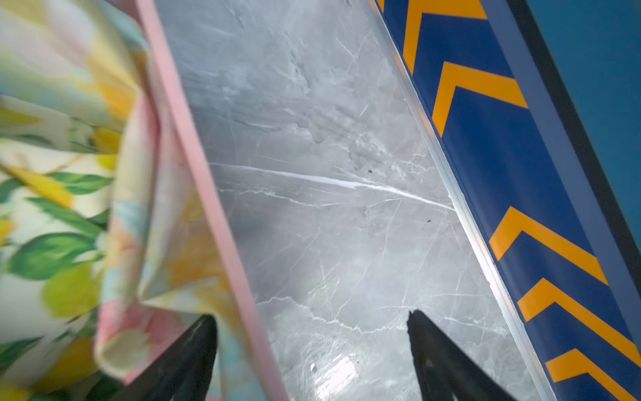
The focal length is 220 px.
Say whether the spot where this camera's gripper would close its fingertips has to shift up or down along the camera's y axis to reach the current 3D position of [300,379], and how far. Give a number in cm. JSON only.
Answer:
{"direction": "down", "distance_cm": 7.9}

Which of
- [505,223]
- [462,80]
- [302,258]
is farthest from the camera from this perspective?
[505,223]

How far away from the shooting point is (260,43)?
0.19m

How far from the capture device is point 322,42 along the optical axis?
0.20m

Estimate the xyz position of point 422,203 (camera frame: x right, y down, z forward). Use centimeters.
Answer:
(10.5, 0.8, 21.5)

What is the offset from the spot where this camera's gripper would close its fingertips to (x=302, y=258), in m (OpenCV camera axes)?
(-0.008, -0.003, 0.084)

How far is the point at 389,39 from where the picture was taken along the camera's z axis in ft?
0.95

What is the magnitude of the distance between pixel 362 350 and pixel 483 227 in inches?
8.79

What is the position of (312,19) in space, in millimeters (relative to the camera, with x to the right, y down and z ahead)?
(-1, -149, 205)

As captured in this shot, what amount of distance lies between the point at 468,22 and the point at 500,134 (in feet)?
0.35

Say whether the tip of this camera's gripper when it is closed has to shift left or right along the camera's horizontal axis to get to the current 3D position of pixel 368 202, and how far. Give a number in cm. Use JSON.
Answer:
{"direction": "right", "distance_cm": 5.0}

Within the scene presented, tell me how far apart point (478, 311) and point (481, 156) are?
0.505ft

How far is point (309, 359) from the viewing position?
0.563 feet

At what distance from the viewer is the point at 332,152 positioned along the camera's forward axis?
0.642 ft

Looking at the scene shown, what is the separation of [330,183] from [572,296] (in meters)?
0.28

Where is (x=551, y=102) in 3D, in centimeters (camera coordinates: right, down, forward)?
(19.7, -7.1, 18.5)

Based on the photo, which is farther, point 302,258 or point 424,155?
point 424,155

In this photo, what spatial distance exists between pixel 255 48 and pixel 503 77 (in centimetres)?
22.5

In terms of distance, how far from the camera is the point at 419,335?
8.5cm

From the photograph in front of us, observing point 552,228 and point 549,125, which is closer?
point 549,125

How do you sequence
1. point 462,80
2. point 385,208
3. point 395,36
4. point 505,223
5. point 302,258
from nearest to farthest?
point 302,258 < point 385,208 < point 462,80 < point 505,223 < point 395,36

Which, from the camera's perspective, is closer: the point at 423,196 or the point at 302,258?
the point at 302,258

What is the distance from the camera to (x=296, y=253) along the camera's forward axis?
0.18 meters

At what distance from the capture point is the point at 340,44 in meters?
0.21

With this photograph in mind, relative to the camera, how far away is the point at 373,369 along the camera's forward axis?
184 millimetres

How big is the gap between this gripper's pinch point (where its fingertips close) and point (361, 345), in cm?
11.7

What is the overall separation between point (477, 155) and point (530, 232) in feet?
0.31
